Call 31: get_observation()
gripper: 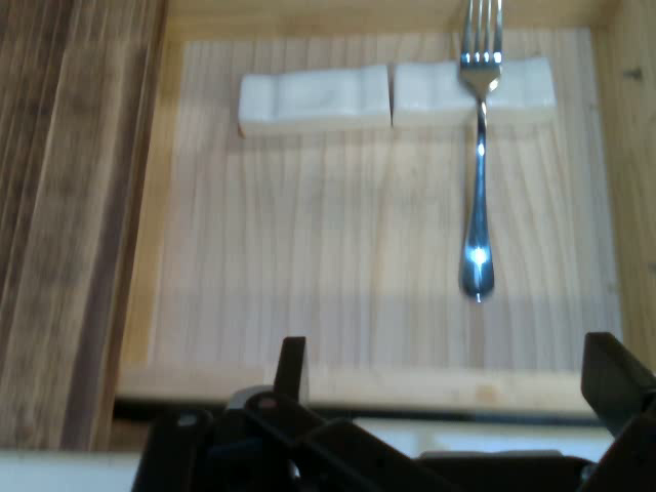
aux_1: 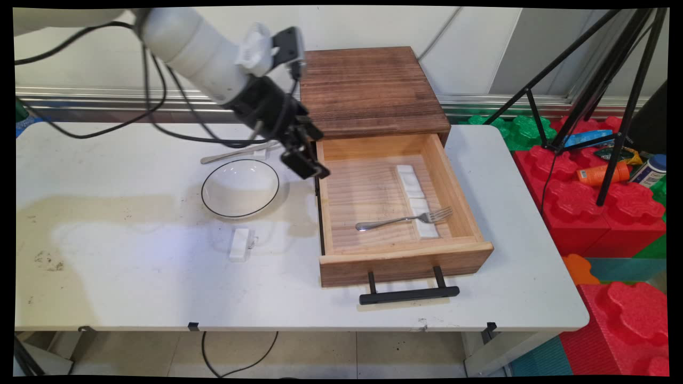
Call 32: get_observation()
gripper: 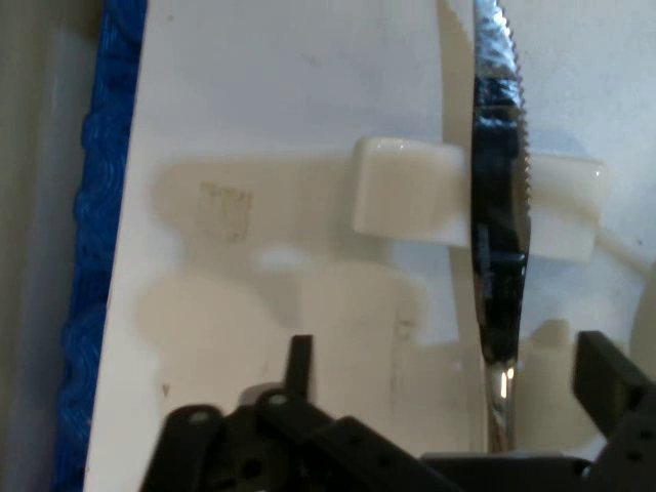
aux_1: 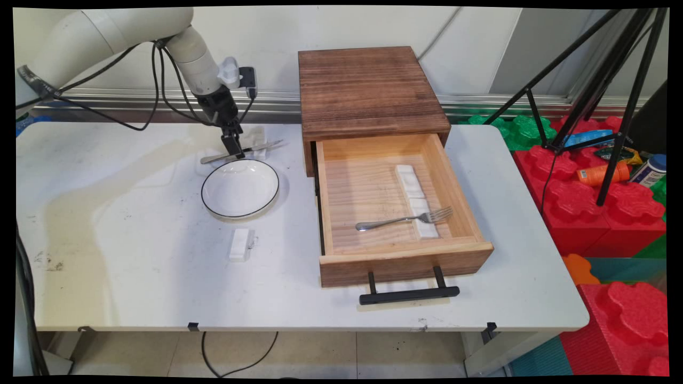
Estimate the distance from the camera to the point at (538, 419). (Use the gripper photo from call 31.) about 29.5 cm
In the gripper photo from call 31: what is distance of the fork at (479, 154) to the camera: about 41.5 cm
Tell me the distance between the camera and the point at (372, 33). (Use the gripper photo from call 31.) about 45.5 cm
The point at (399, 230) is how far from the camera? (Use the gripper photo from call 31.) about 41.2 cm
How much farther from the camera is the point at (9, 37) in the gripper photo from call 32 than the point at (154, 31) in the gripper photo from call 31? 10.1 cm
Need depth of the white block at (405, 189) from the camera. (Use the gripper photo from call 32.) about 20.3 cm
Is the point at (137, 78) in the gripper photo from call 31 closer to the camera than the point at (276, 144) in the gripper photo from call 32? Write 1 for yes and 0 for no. 0
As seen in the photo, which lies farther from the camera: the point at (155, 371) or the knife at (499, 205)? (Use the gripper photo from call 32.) the point at (155, 371)
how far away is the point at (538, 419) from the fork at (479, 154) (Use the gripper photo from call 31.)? about 18.7 cm
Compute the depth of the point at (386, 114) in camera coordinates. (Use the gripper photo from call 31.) about 41.9 cm
